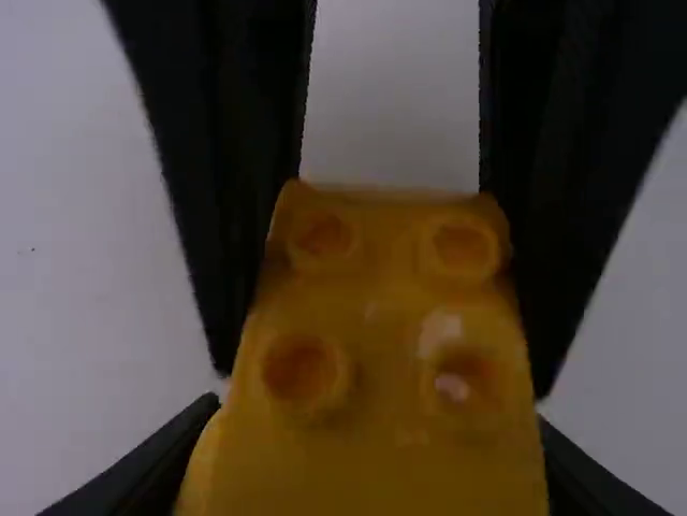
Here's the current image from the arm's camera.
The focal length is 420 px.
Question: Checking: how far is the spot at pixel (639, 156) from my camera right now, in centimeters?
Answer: About 3.8 cm

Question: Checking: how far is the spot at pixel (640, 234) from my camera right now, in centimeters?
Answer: About 13.7 cm

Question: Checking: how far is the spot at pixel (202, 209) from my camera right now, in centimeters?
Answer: About 4.3 cm

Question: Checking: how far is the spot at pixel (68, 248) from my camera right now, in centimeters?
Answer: About 13.2 cm

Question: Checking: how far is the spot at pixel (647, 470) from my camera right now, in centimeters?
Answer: About 9.5 cm

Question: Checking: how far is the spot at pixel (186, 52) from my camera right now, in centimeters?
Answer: About 3.7 cm

